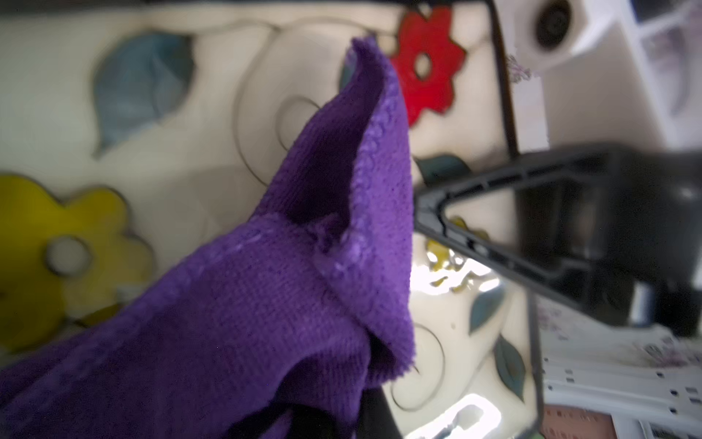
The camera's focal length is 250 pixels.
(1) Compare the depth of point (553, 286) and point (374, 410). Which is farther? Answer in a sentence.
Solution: Of point (553, 286) and point (374, 410), the more remote from the camera is point (553, 286).
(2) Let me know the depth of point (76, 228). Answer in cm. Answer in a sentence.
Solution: Point (76, 228) sits 8.2 centimetres from the camera.
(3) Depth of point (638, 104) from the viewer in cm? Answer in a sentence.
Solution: Seen from the camera, point (638, 104) lies at a depth of 9.5 centimetres.
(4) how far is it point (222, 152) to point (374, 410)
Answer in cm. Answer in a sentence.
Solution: The segment joining point (222, 152) and point (374, 410) has a length of 9.2 centimetres.
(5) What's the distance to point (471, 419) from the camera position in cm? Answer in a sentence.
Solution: From the viewpoint of this photo, point (471, 419) is 15.3 centimetres away.
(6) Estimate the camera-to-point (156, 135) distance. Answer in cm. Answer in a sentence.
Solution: The distance from the camera to point (156, 135) is 8.6 centimetres.
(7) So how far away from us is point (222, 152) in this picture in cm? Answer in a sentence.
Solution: Measured from the camera, point (222, 152) is 9.1 centimetres away.
